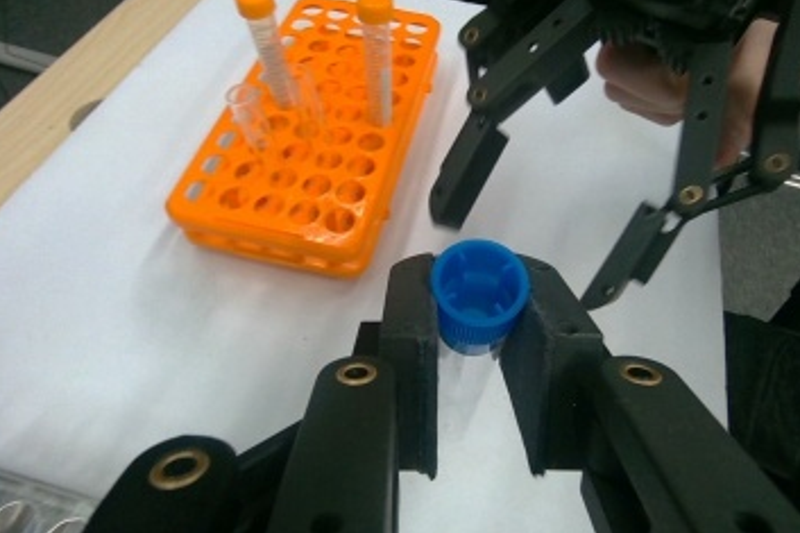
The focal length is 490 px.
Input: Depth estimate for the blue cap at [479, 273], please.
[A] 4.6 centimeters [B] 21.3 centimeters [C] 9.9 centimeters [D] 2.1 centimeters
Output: C
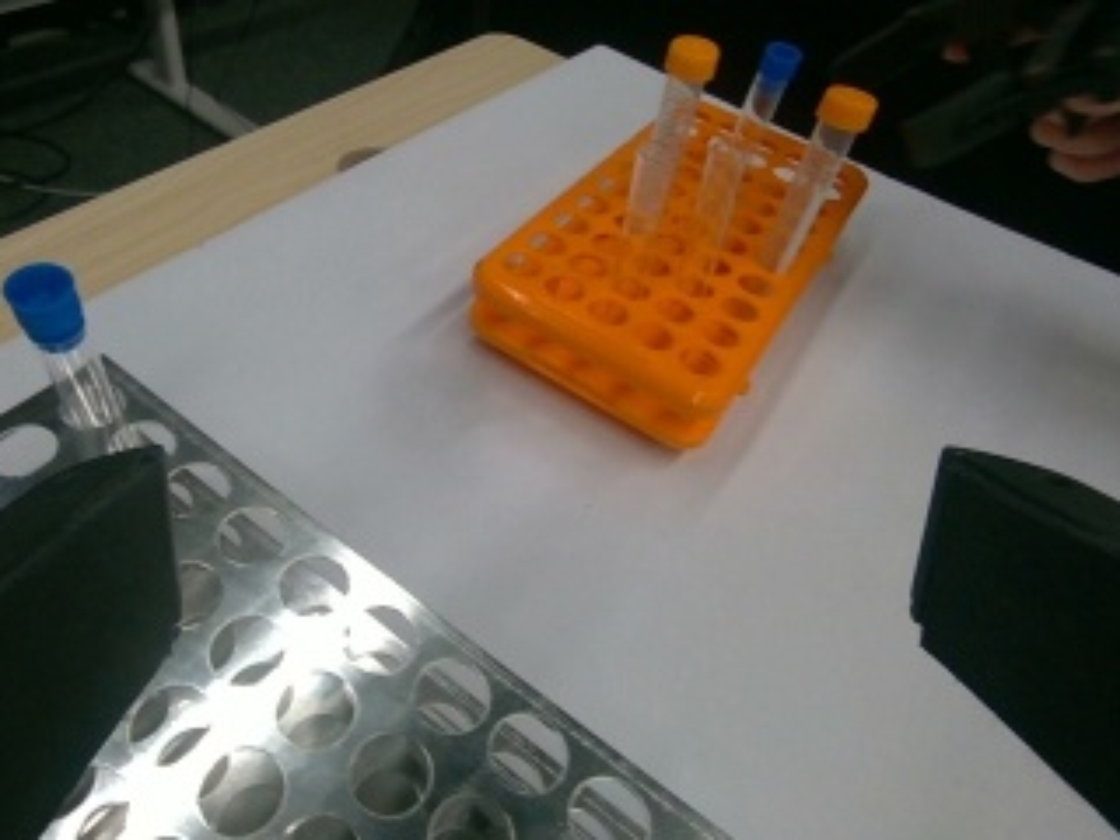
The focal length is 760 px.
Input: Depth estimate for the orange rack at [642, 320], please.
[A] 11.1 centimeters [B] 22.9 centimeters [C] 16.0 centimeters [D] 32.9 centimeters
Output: D
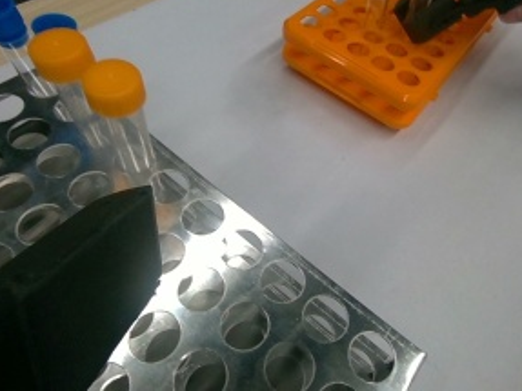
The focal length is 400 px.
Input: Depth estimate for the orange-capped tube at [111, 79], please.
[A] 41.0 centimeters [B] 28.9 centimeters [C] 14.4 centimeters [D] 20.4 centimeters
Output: C
